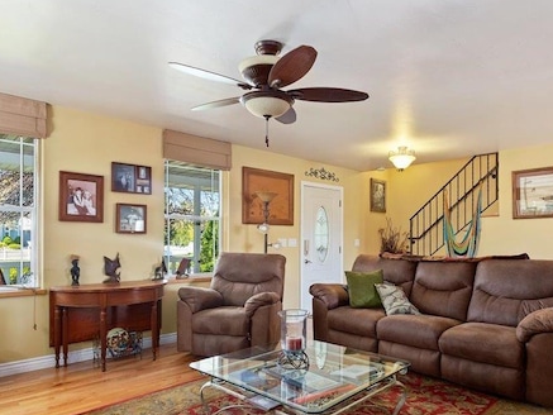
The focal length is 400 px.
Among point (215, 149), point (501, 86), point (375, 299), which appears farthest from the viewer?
point (215, 149)

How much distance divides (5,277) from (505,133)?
521 centimetres

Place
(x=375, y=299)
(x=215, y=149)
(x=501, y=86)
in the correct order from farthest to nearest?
(x=215, y=149) → (x=375, y=299) → (x=501, y=86)

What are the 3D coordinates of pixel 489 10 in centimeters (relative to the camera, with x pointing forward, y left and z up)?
(209, -110, 102)

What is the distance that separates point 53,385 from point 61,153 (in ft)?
6.67

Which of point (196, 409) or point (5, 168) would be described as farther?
point (5, 168)

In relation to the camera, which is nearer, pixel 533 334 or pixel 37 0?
pixel 37 0

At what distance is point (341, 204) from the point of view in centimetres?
660

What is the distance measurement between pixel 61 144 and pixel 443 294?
3.83m

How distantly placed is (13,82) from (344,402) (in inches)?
132

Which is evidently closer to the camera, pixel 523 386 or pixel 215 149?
pixel 523 386

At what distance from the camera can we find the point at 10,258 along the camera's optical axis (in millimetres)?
3548

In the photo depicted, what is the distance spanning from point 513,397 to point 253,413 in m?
1.82

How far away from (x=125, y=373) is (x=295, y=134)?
119 inches

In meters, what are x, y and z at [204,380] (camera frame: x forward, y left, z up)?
(3.15, 0.58, -1.40)

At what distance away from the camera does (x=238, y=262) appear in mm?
4311

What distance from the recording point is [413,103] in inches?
137

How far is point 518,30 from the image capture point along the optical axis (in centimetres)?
228

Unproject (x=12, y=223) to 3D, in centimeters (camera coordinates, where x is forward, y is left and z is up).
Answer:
(357, 235, -15)

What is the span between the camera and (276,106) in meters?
2.45

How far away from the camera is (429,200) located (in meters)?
6.88

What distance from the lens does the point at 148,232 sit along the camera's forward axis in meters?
4.31

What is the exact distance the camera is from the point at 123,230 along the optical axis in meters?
4.11
